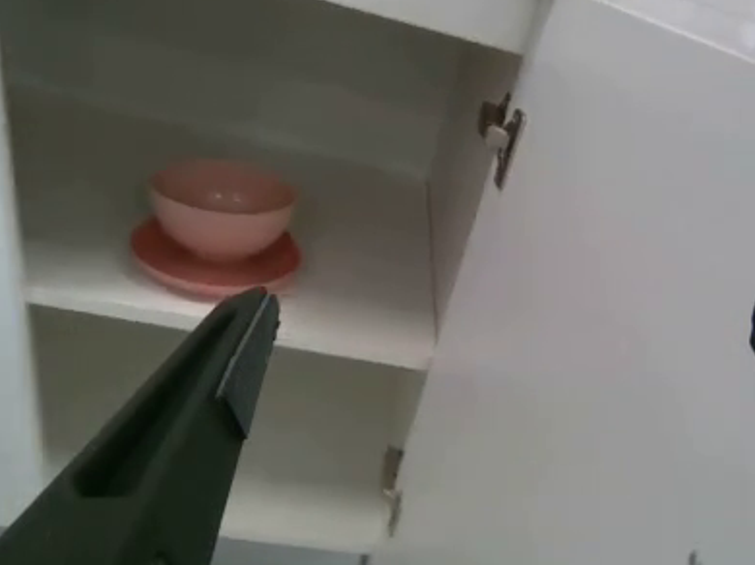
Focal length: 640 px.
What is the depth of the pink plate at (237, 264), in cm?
56.9
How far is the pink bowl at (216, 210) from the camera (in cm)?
57.4
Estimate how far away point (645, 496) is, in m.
0.29
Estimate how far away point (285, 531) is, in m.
0.72
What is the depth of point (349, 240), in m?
0.74
